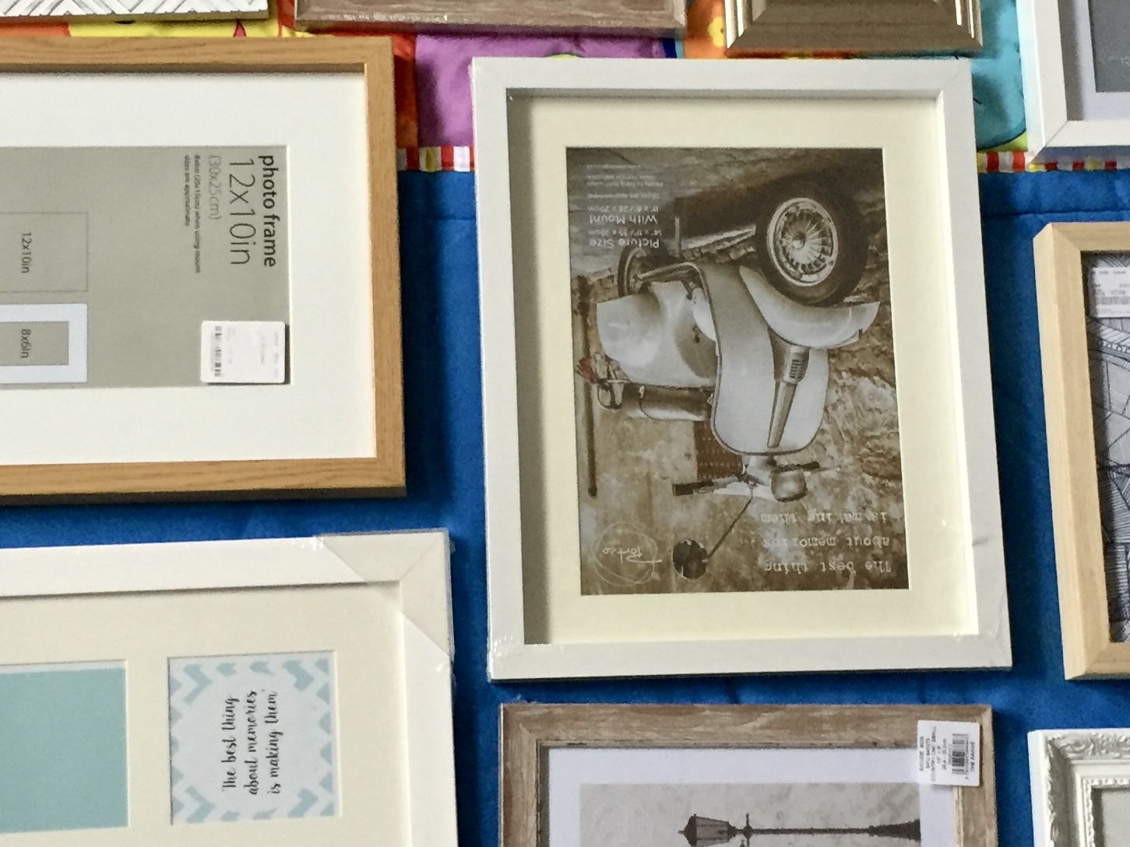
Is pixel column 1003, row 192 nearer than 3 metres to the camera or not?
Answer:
Yes
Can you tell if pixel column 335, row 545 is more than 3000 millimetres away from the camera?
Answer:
No
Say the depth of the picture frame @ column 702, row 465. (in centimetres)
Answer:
146.1 centimetres
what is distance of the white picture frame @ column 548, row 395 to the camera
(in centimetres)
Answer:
145.5 centimetres
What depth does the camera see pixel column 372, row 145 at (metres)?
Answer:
1.452 metres
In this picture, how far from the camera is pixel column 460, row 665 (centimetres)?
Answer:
143.4 centimetres
